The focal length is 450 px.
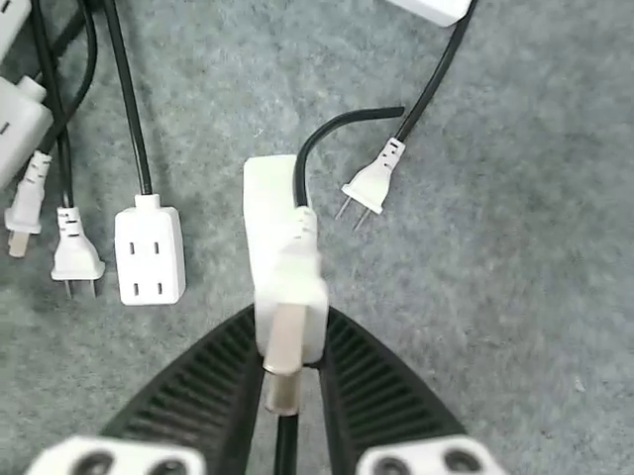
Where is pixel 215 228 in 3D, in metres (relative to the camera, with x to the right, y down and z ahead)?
(-0.062, -0.006, 0.247)

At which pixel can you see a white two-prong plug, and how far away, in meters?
[292,291], 0.119 meters

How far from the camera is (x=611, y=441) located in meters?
0.302

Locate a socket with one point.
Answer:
[426, 9]

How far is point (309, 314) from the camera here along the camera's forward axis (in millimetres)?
118

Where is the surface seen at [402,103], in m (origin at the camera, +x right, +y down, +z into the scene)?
(0.041, -0.074, 0.245)

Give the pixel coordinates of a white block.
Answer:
[265,198]

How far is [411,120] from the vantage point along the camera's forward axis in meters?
0.243

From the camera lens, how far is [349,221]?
10.00 inches

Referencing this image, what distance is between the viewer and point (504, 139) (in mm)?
255

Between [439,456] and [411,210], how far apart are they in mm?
190

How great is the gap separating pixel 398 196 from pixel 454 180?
0.033 metres

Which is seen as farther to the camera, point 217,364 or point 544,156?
point 544,156

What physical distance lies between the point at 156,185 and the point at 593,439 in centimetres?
32.2

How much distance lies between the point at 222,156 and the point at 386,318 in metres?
0.133

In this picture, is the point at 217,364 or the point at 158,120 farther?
the point at 158,120

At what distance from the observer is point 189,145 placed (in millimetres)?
237

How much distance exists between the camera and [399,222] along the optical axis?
25.7 centimetres

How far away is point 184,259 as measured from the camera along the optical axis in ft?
0.816

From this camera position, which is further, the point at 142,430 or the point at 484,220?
the point at 484,220
